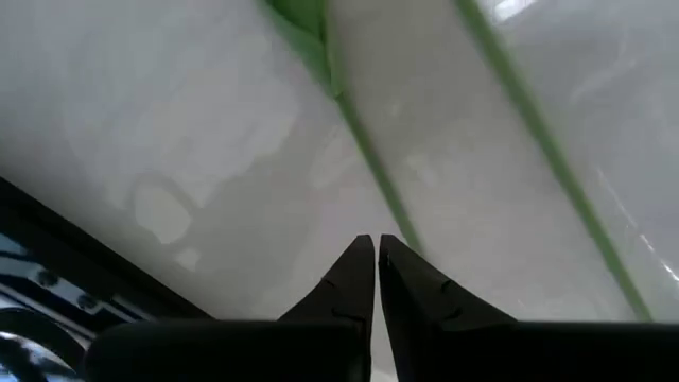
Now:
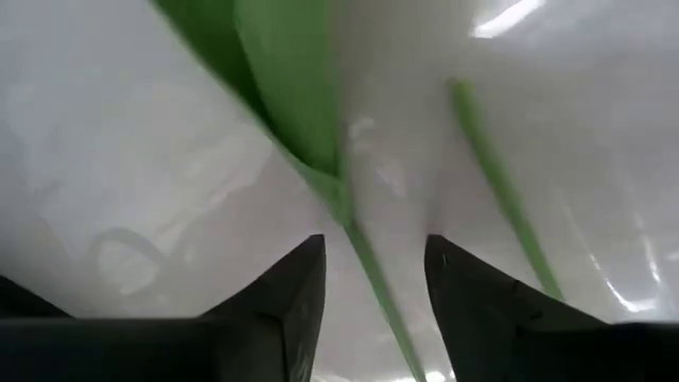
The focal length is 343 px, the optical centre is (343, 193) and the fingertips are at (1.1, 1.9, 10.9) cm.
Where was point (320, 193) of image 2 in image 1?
[312, 68]
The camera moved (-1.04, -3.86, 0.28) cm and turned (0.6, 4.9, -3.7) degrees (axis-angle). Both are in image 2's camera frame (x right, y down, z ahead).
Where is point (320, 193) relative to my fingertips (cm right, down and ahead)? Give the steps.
Same point in image 1: (312, 68)
Lens distortion: small
Corrected for the turn = (312, 68) rotated by (-0.6, -4.9, 3.7) degrees = (290, 68)
Disparity in y = 68 - 193 = -125 px
Pixels from centre = 68 - 193 = -125 px
Depth = (focal length * move down - pixels from centre * move ahead) / disparity = (343 * (-3.86) - (-125) * 0.28) / (-125) = (-1323.98 - (-35)) / (-125) = -1288.98 / (-125) = 10.3 cm
Right of the camera = (x - centre x) * depth / focal length = (320 - 343) * 10.3 / 343 = -0.7 cm
Down from the camera = (y - centre y) * depth / focal length = (193 - 193) * 10.3 / 343 = 0.0 cm
From the fingertips = (right, down, depth) - fingertips = (-0.7, 0.0, 10.3) - (1.1, 1.9, 10.9) = (-1.8, -1.9, -0.6) cm
If I closed now, would that point be between the fingertips? no
